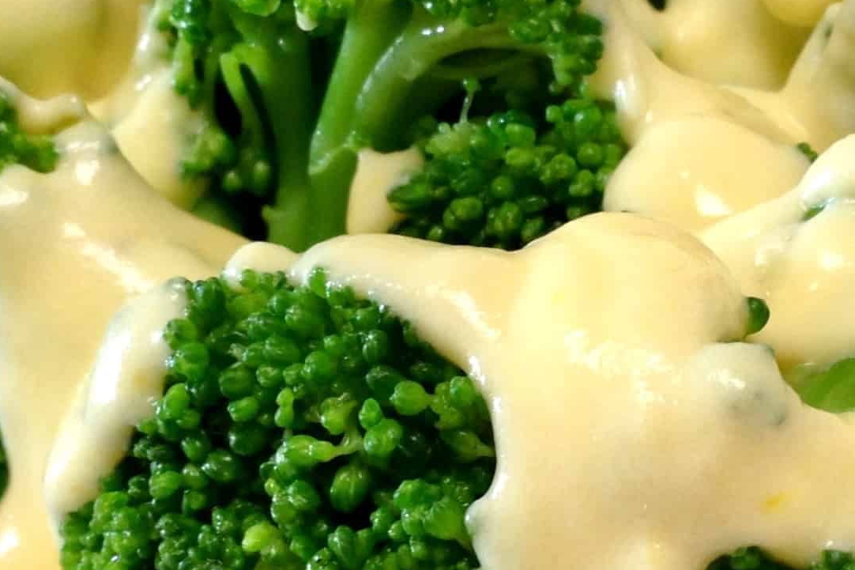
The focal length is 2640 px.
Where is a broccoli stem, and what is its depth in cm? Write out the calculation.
Position in the image: (376, 101)
Edges: (280, 242), (431, 18)
Size in the image = sqrt((431 - 280)**2 + (242 - 18)**2) = 270 px
Real size ~ 2.6 cm
Depth = focal length * real size / size in the image = 2640 * 2.6 / 270 = 25.4 cm
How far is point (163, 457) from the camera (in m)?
0.23
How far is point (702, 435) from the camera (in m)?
0.21
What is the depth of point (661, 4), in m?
0.28
